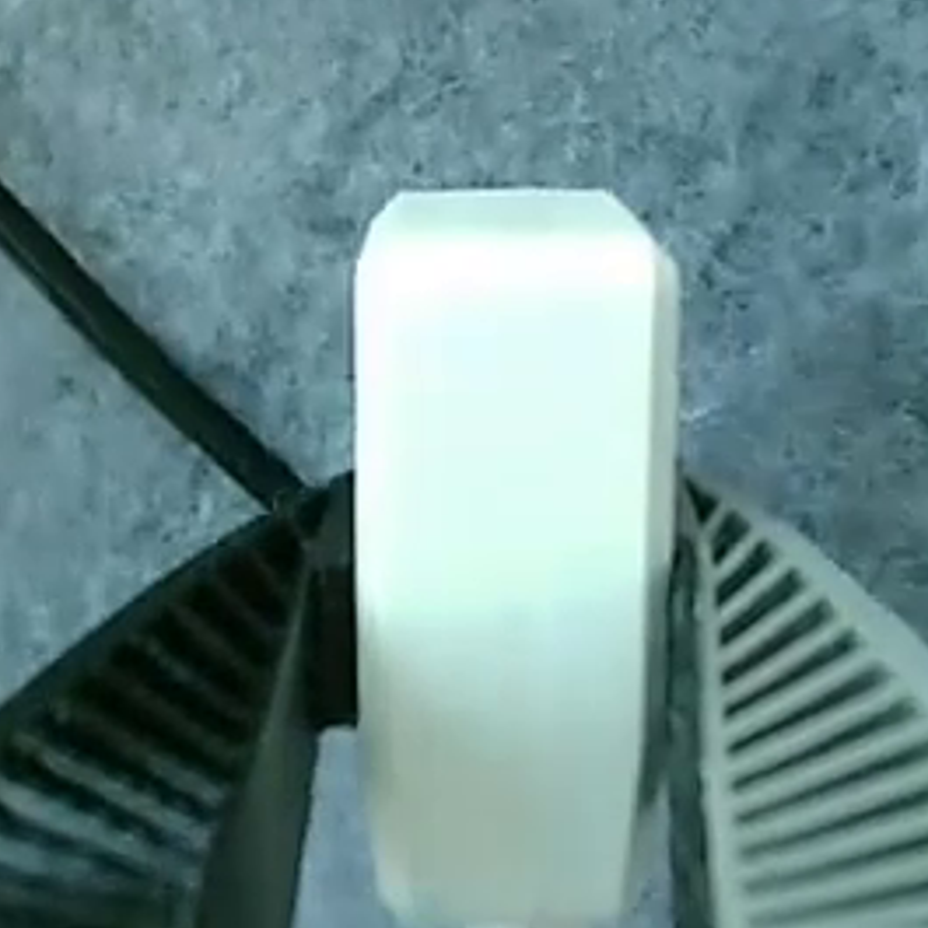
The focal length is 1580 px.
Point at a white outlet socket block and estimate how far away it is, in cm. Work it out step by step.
Position in the image: (506, 362)
Endpoints: (355, 583), (667, 583)
Size in pixels = 667 − 355 = 312 px
Actual size ≈ 2.0 cm
Depth = focal length × actual size / size in pixels = 1580 × 2.0 / 312 = 10.1 cm
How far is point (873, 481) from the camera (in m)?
0.149
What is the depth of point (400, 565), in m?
0.102
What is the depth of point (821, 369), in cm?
14.9
